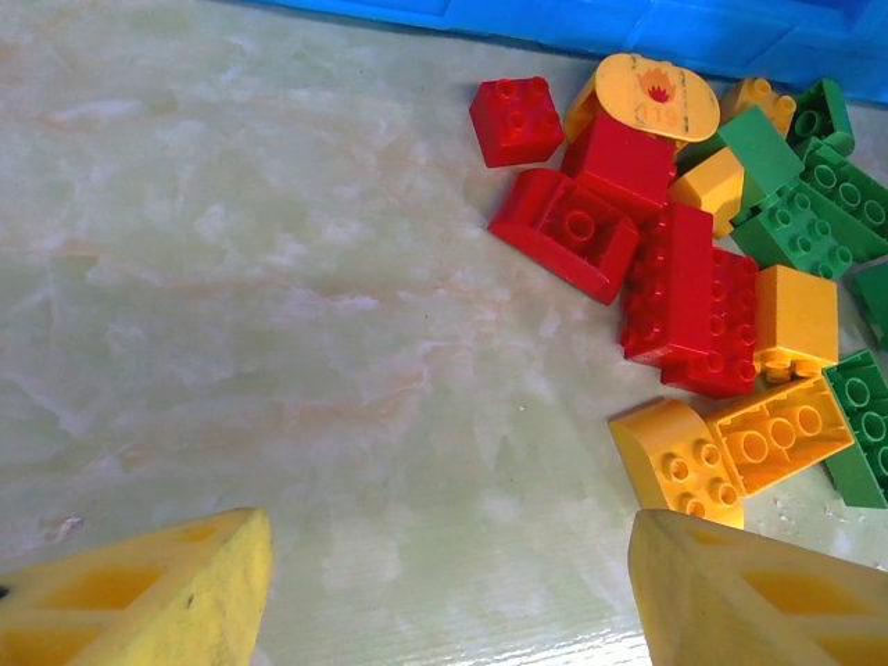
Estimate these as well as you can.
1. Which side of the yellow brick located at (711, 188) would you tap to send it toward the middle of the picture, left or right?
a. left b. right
b.
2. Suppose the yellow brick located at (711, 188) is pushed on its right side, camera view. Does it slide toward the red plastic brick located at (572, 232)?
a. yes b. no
a.
